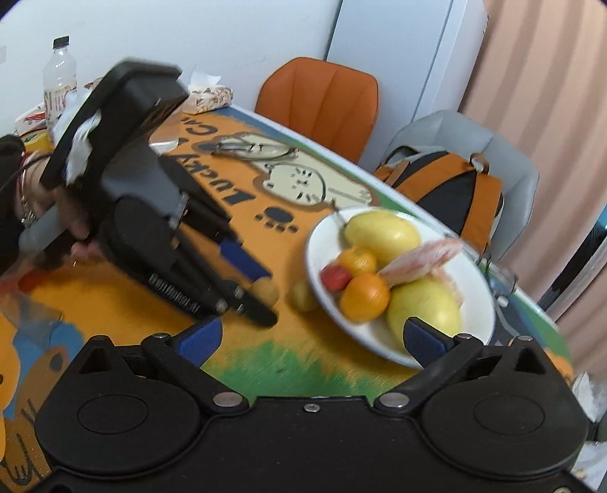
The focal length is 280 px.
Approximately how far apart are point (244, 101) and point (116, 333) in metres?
1.032

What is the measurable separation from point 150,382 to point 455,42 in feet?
3.795

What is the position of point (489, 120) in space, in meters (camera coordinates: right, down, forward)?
(0.879, -0.639, 1.078)

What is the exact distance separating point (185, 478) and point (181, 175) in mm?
217

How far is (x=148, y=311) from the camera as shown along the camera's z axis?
0.206 meters

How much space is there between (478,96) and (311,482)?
5.034 feet

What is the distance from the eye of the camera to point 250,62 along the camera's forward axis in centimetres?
87.1

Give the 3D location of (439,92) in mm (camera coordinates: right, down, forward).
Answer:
(482, -589, 858)

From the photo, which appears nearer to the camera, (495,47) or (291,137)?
(291,137)

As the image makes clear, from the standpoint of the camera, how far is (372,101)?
922 millimetres

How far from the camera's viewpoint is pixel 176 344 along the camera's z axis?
0.089 m

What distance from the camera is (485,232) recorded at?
0.567m

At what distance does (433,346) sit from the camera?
9.2 cm

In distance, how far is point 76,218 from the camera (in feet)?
0.439

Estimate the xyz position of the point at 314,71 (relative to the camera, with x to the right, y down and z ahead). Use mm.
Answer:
(14, -725, 985)

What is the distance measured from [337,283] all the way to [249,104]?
1017mm

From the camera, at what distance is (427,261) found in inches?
8.21

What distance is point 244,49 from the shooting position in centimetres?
81.5

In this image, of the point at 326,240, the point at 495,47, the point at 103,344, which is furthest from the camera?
the point at 495,47

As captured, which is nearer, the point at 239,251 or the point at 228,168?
the point at 239,251

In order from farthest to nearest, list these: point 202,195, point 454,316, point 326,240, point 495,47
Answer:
point 495,47, point 326,240, point 202,195, point 454,316

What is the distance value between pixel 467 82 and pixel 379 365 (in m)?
1.453
